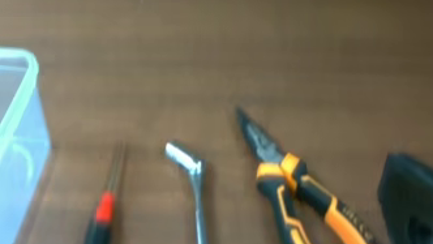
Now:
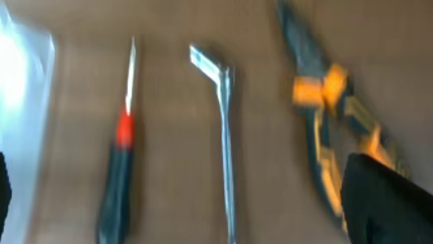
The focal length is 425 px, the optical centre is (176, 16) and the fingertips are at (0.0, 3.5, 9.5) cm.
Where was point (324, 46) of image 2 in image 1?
[278, 143]
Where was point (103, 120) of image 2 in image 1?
[83, 212]
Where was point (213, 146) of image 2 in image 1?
[187, 230]
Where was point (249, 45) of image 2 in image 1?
[217, 149]
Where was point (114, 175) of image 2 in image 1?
out of view
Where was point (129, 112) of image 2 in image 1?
[110, 195]
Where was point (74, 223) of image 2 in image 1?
out of view
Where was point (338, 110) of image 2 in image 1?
[297, 186]
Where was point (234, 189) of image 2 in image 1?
out of view
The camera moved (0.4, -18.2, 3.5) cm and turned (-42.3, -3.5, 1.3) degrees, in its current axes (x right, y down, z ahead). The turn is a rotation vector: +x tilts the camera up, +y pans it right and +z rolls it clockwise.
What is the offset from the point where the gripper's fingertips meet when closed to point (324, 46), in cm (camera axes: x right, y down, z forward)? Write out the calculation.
In image 1: (278, 143)
Lens distortion: small
With the camera's turn undone = (278, 143) rotated by (42.3, 3.5, -1.3) degrees = (314, -192)
Shift in y = -192 − 46 = -238 px
Pixels from centre = -192 − 16 = -208 px
Depth = (focal length × move down − pixels from centre × move ahead) ÷ shift = (425 × (-18.2) − (-208) × 3.5) ÷ (-238) = (-7735 − (-728)) ÷ (-238) = -7007 ÷ (-238) = 29.4 cm
Right of the camera = (x − centre x) × depth ÷ focal length = (324 − 176) × 29.4 ÷ 425 = 10.2 cm
Down from the camera = (y − centre y) × depth ÷ focal length = (46 − 16) × 29.4 ÷ 425 = 2.1 cm
Offset = (right, down, depth) − fingertips = (10.2, 2.1, 29.4) − (0.0, 3.5, 9.5) = (10.2, -1.4, 19.9) cm
Is that point where the fingertips would close? no
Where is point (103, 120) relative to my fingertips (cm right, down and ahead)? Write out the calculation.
In image 1: (83, 212)
Lens distortion: small
With the camera's turn undone = (83, 212) rotated by (42.3, 3.5, -1.3) degrees = (115, -117)
Shift in y = -117 − 120 = -237 px
Pixels from centre = -117 − 16 = -133 px
Depth = (focal length × move down − pixels from centre × move ahead) ÷ shift = (425 × (-18.2) − (-133) × 3.5) ÷ (-237) = (-7735 − (-465.5)) ÷ (-237) = -7269.5 ÷ (-237) = 30.7 cm
Right of the camera = (x − centre x) × depth ÷ focal length = (103 − 176) × 30.7 ÷ 425 = -5.3 cm
Down from the camera = (y − centre y) × depth ÷ focal length = (120 − 16) × 30.7 ÷ 425 = 7.5 cm
Offset = (right, down, depth) − fingertips = (-5.3, 7.5, 30.7) − (0.0, 3.5, 9.5) = (-5.3, 4.0, 21.2) cm
Is that point where the fingertips would close? no
